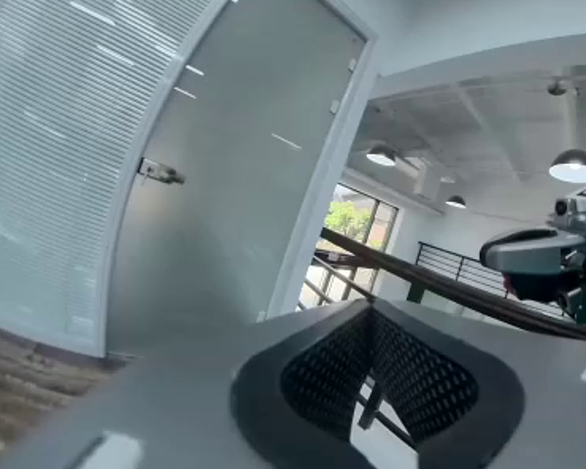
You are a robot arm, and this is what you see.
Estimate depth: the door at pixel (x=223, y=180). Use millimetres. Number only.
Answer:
1200
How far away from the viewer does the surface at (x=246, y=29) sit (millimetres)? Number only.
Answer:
991
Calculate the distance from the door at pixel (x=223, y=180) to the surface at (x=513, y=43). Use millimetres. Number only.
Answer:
1633
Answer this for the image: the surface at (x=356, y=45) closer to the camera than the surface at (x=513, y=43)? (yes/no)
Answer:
No
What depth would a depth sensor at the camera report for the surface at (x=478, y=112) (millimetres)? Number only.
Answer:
2646
